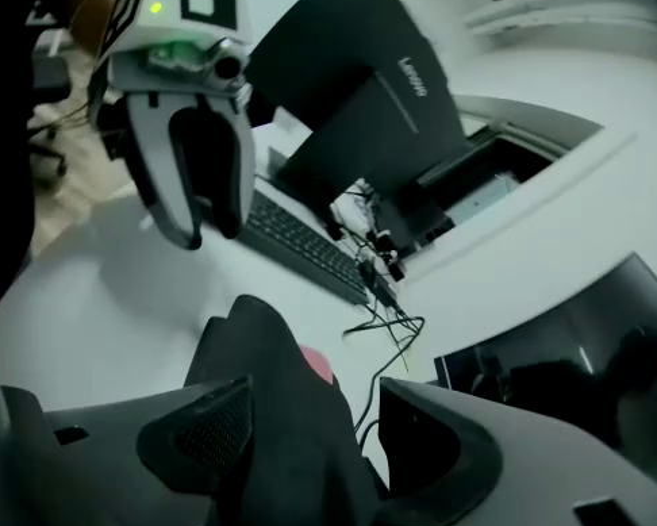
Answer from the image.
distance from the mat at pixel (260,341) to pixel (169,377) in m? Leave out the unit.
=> 0.094
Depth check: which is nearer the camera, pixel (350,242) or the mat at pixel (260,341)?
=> mat at pixel (260,341)
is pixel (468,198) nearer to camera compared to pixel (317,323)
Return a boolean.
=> False
